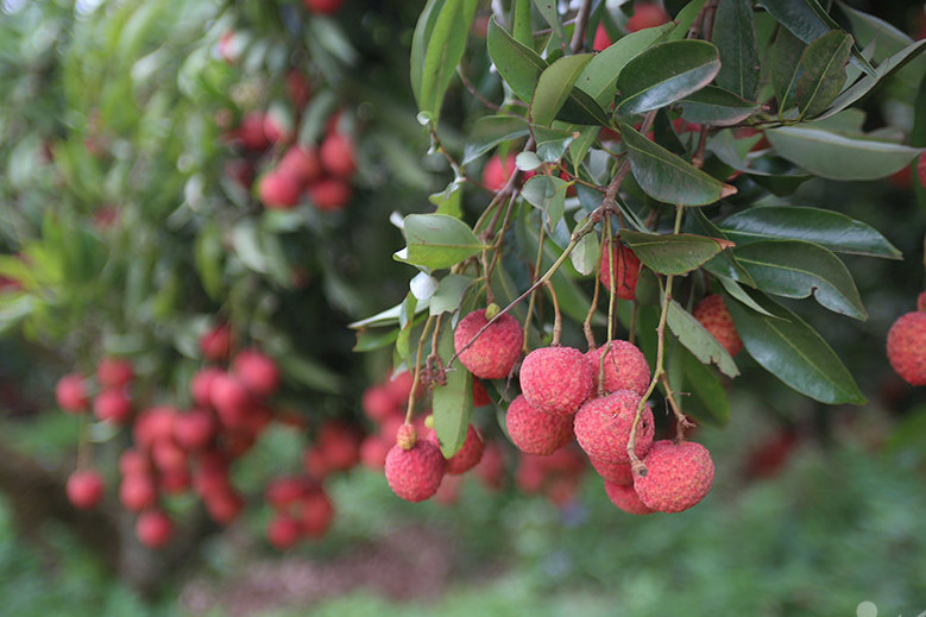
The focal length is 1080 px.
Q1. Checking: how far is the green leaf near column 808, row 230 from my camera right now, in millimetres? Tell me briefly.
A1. About 499 millimetres.

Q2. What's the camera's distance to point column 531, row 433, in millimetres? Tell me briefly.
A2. It's roughly 473 millimetres from the lens.

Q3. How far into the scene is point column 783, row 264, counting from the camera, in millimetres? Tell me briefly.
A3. Approximately 485 millimetres.

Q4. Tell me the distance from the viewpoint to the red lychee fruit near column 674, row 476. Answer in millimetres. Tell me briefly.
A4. 435 millimetres.

